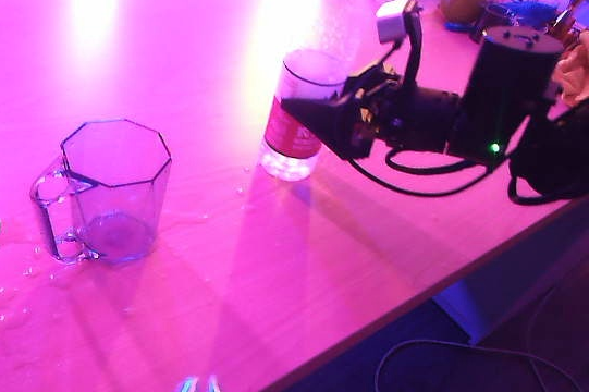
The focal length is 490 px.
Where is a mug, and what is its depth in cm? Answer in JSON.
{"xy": [101, 192], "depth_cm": 35.7}
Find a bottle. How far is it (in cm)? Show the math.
Location: (317, 69)
Edge pixels: (287, 54), (346, 77)
Size in pixels = sqrt((346 - 287)**2 + (77 - 54)**2) = 63 px
Physical size ~ 5.9 cm
Depth = focal length * physical size / size in pixels = 490 * 5.9 / 63 = 45.9 cm
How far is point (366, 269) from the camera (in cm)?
48.4
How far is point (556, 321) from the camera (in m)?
1.66
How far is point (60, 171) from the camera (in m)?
0.36
